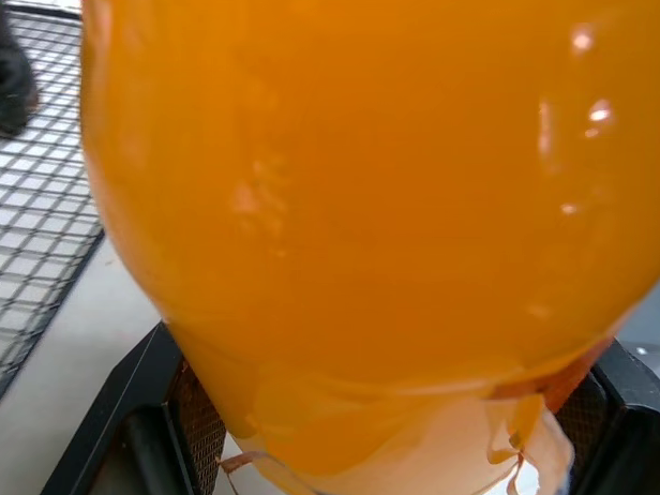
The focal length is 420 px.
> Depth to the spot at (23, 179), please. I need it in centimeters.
20.6 centimeters
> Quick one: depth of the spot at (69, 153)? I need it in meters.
0.223 meters
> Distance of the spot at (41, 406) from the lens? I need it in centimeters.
13.6 centimeters
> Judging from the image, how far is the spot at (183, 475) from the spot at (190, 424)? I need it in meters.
0.008 meters
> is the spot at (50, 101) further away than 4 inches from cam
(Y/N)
Y
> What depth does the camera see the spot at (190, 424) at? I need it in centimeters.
6.5 centimeters
